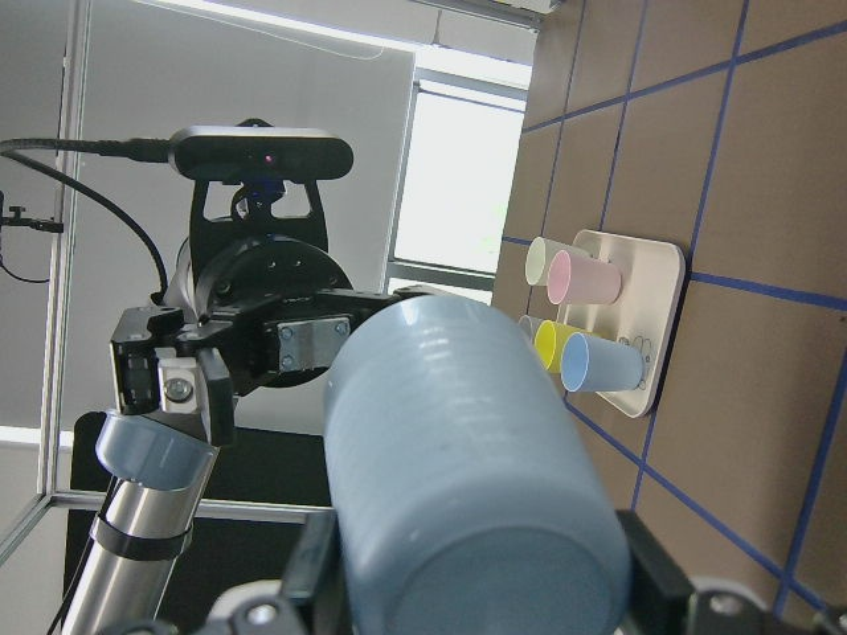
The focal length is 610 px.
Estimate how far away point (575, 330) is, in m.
0.877
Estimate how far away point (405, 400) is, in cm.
13.0
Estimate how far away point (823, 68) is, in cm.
55.2
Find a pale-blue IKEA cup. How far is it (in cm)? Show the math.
Location: (598, 364)
Edges: (561, 362), (643, 362)
Size in the image = 643 - 561 = 82 px
True size ≈ 10.2 cm
Depth = focal length × true size / size in the image = 610 × 10.2 / 82 = 75.9 cm
